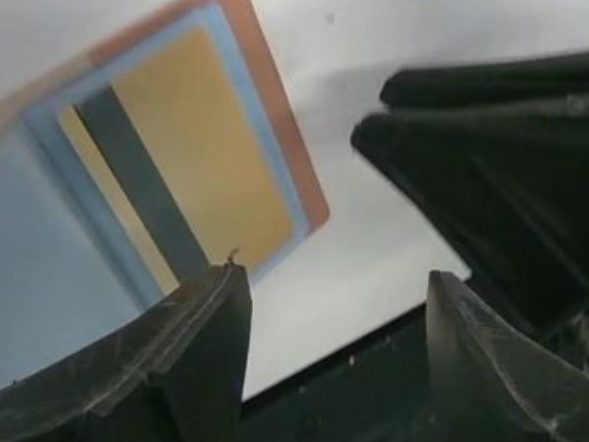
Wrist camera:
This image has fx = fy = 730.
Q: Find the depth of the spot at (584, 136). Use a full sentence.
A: The estimated depth of the spot at (584, 136) from the camera is 0.181m.
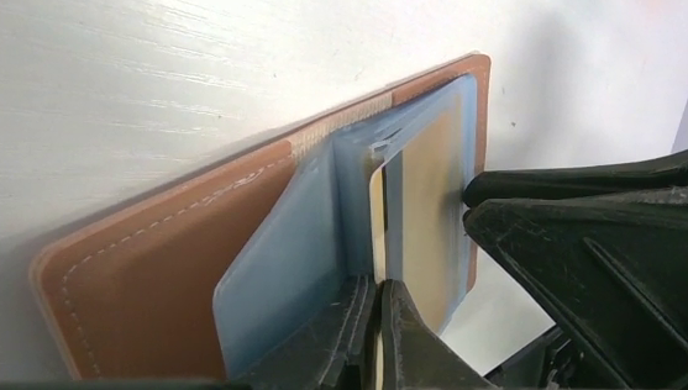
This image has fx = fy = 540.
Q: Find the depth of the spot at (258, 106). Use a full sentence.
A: The estimated depth of the spot at (258, 106) from the camera is 0.122m.
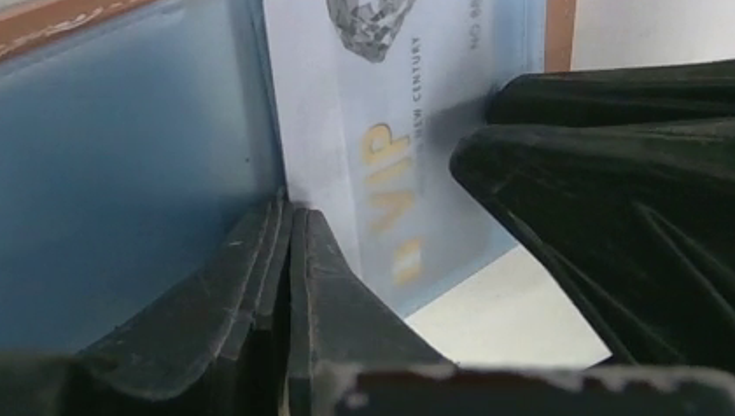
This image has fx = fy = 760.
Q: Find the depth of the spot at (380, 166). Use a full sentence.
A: The estimated depth of the spot at (380, 166) from the camera is 0.163m.
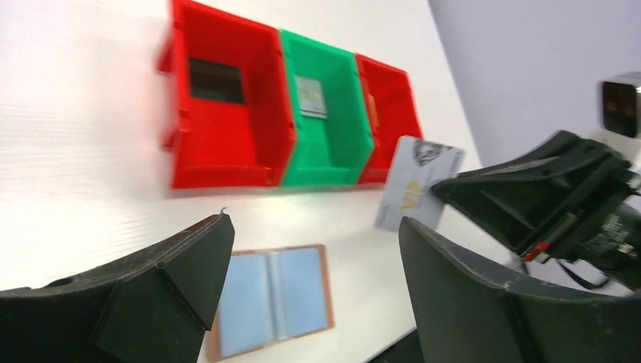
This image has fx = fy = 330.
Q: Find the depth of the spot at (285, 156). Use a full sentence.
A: The estimated depth of the spot at (285, 156) from the camera is 0.360m.
